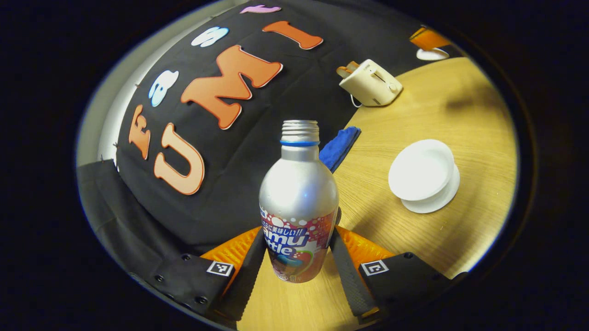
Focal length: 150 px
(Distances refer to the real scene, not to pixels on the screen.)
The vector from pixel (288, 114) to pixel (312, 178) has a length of 17.9 inches.
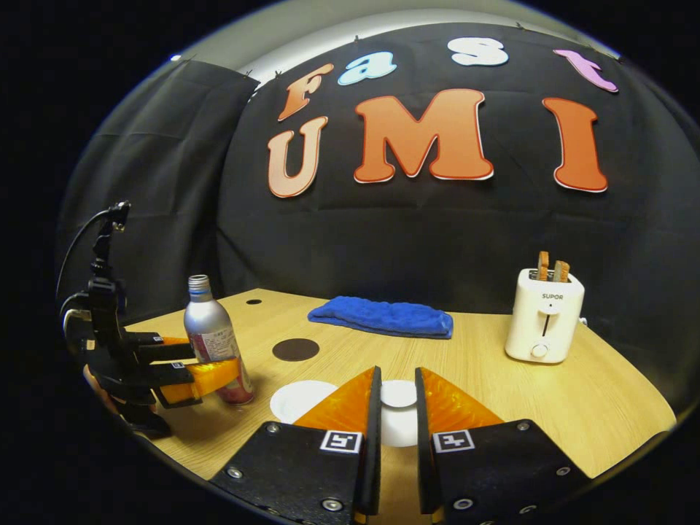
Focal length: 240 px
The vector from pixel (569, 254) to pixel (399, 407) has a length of 21.8 inches.
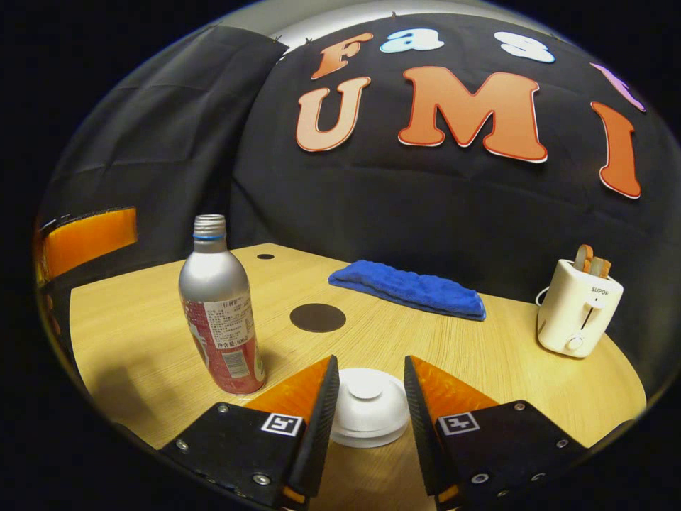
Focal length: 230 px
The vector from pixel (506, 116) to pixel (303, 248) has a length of 31.3 inches.
